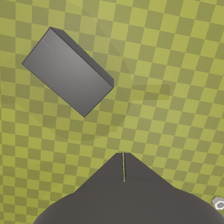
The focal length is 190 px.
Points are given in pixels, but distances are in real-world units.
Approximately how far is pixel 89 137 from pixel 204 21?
0.115 metres

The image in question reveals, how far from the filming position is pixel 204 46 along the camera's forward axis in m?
0.127

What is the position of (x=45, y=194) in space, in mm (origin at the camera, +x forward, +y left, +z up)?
(170, 60, -75)

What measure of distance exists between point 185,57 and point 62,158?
0.124 m

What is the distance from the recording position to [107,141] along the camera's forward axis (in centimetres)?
15.2

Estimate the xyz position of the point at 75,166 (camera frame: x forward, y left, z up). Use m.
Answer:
(0.160, 0.031, -0.046)

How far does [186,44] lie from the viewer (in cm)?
12.7

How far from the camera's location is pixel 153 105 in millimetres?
141

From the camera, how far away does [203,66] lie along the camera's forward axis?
13.1 centimetres

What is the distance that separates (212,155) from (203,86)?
6.1cm

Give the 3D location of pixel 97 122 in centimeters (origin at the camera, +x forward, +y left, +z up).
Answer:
(14.6, 1.1, -0.9)

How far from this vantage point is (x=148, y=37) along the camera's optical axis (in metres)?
0.126

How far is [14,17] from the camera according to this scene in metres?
0.122

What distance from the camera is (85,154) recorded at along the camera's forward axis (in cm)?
15.6

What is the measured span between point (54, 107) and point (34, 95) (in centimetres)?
1.7

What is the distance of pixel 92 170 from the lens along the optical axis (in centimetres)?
16.1
